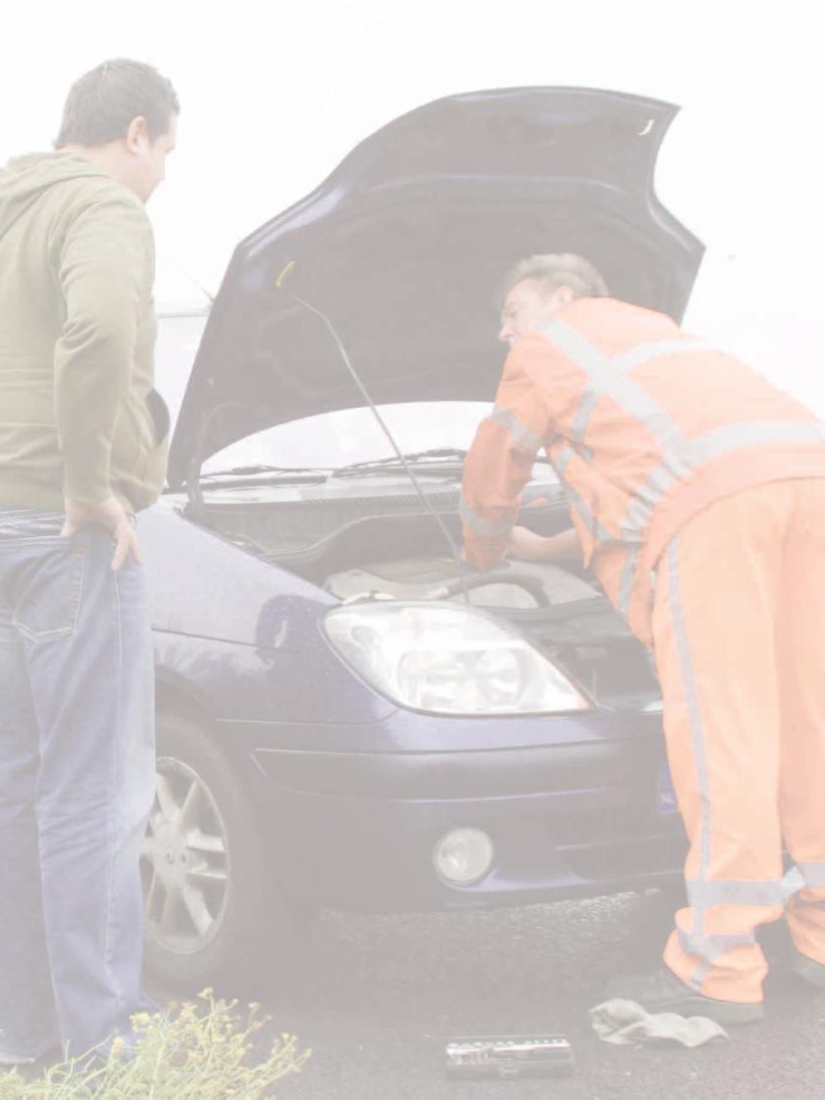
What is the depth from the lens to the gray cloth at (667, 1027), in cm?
331.1
